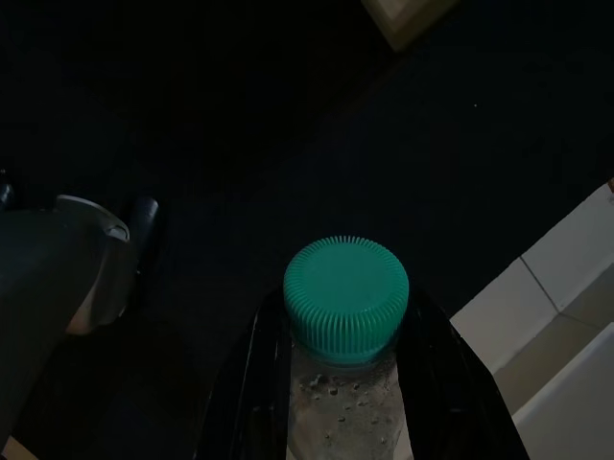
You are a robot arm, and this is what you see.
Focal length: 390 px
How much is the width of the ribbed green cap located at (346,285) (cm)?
2.6 cm
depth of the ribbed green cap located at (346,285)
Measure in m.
0.083 m
